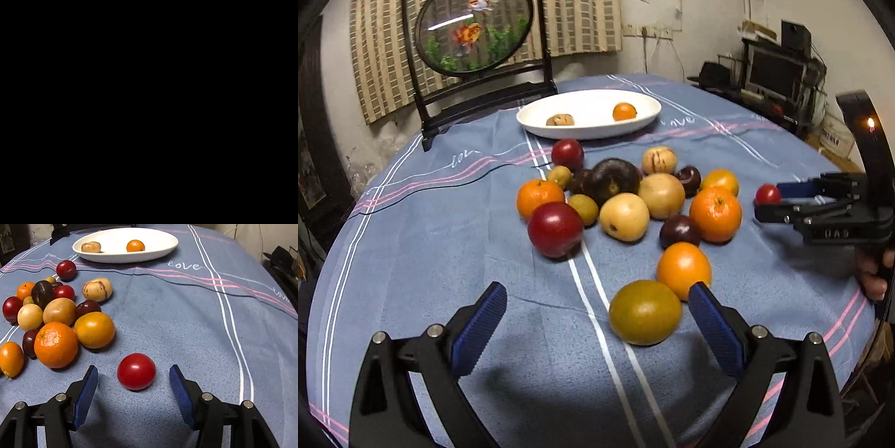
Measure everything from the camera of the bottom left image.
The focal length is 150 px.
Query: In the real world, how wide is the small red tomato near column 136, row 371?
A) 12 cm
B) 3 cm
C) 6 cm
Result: B) 3 cm
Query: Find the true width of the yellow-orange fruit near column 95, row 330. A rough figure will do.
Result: 4 cm
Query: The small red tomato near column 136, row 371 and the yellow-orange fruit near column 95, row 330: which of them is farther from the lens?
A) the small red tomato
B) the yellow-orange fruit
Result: B) the yellow-orange fruit
